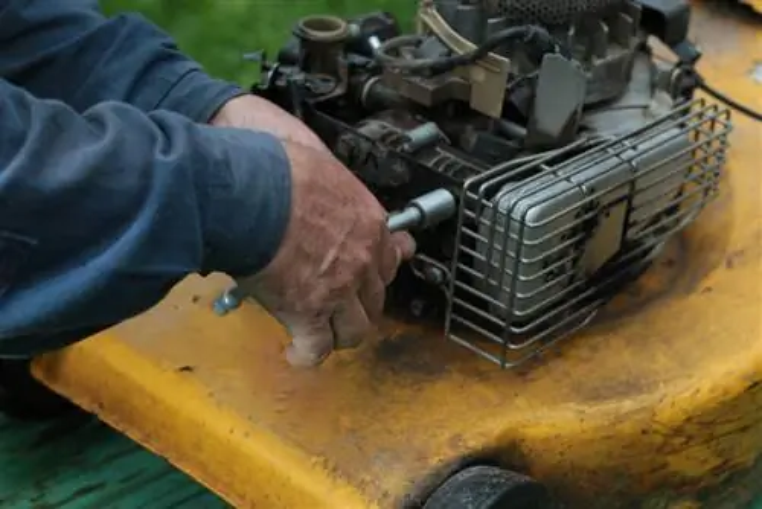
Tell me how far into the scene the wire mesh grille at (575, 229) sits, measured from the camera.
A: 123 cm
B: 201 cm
A: 123 cm
